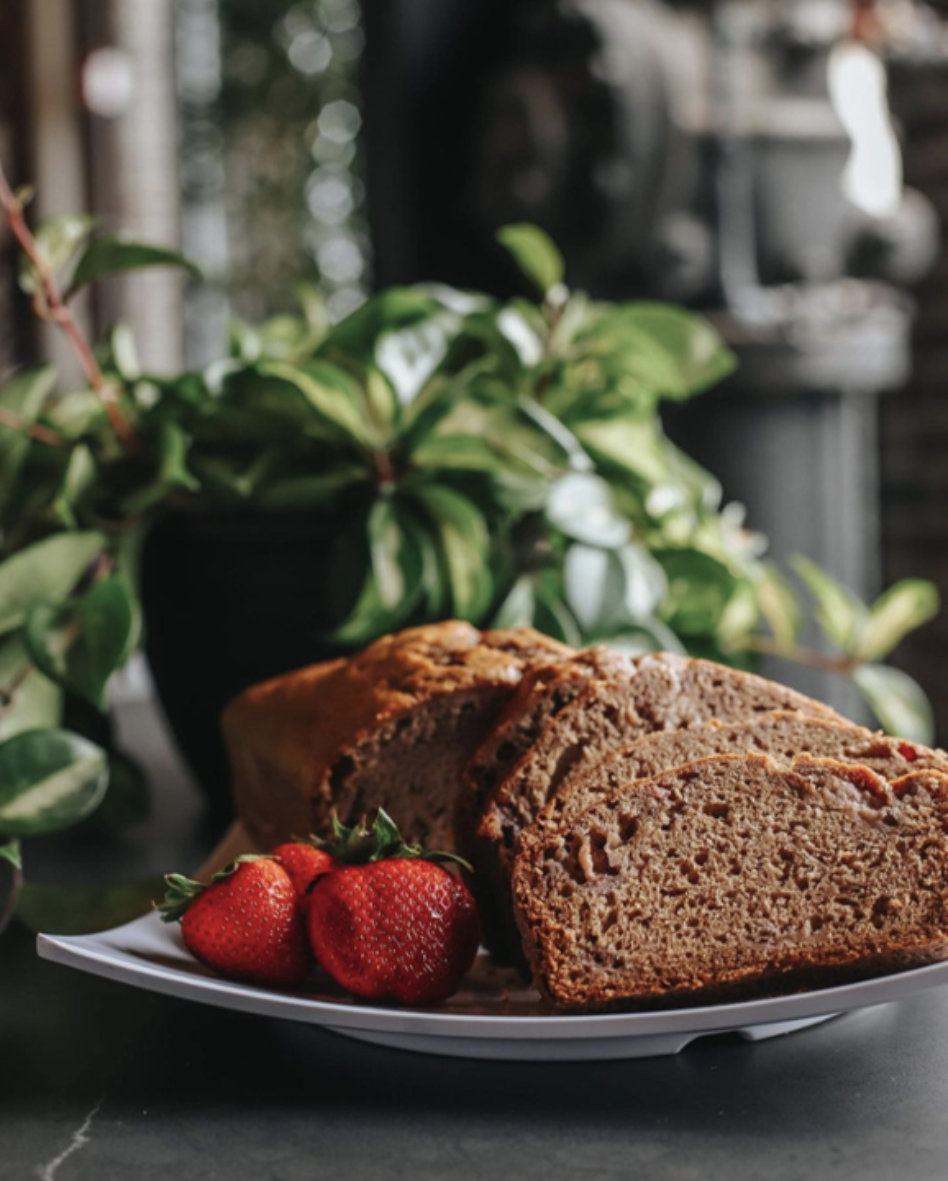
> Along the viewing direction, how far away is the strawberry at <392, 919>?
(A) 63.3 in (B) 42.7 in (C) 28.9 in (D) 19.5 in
(D)
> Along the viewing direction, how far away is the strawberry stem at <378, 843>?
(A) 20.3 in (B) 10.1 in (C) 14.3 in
(A)
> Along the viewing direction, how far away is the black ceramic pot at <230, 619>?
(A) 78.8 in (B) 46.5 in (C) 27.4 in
(C)
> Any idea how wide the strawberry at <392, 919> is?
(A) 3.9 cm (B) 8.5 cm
(A)
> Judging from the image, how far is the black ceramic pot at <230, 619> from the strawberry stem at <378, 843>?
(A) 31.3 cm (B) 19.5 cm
(B)
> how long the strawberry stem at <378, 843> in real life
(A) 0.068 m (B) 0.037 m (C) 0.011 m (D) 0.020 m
(B)
